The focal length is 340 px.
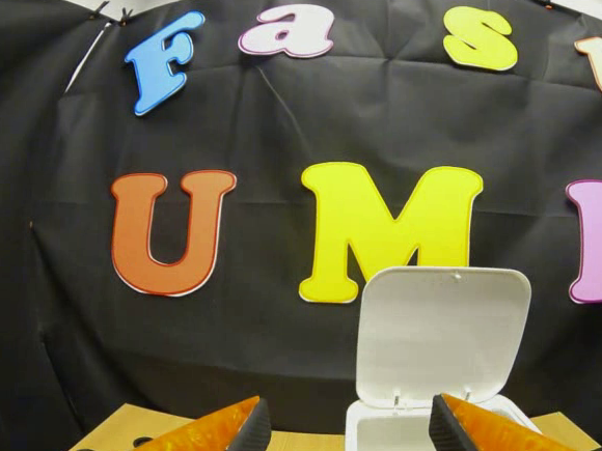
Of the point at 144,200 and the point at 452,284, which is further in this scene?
the point at 144,200

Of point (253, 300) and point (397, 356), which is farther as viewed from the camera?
point (253, 300)

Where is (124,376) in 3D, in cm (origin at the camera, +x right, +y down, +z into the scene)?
(-45.0, 39.0, 64.7)

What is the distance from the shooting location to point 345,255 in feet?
1.963

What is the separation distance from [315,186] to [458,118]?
13.01 inches

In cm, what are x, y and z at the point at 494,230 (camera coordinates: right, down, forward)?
(35.6, 0.3, 54.1)

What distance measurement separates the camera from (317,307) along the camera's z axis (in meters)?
0.600

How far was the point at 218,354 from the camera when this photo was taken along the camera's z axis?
0.616 metres

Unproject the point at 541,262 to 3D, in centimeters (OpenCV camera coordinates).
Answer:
(45.6, 7.0, 51.2)

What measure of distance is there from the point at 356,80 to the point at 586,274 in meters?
0.659

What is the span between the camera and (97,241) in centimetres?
63.5

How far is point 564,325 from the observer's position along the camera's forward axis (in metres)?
0.489

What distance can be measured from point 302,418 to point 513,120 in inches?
33.17

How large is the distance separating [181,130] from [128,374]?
0.634m

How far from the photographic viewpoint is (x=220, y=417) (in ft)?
0.360

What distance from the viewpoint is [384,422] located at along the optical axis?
287 millimetres

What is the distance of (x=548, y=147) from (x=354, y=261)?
494mm

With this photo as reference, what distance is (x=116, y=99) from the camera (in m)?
0.663

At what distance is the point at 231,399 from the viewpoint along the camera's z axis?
61.5cm

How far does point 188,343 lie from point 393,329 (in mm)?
494
